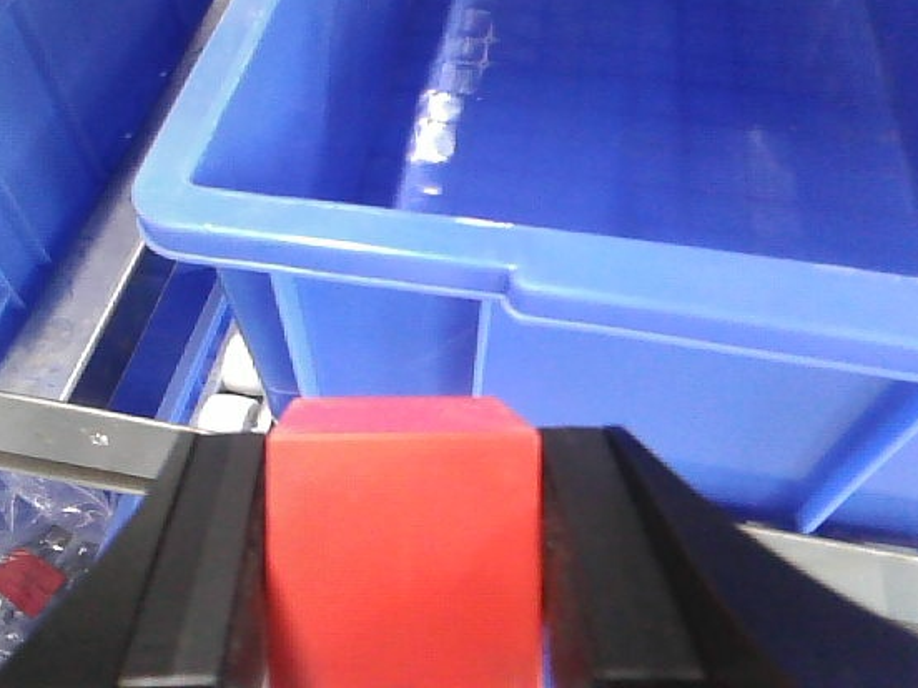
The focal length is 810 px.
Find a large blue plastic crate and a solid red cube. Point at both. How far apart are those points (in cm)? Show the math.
Large blue plastic crate: at (581, 90), depth ≈ 52.9 cm
Solid red cube: at (401, 506), depth ≈ 9.6 cm
Difference in the image plane ≈ 18.3 cm
Depth difference = 52.9 - 9.6 = 43.3 cm
Straight-line distance = √(difference in the image plane² + depth difference²) = √(18.3² + 43.3²) = 47.0 cm
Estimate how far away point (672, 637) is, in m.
0.075
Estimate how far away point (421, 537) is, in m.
0.096
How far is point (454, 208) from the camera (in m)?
0.466
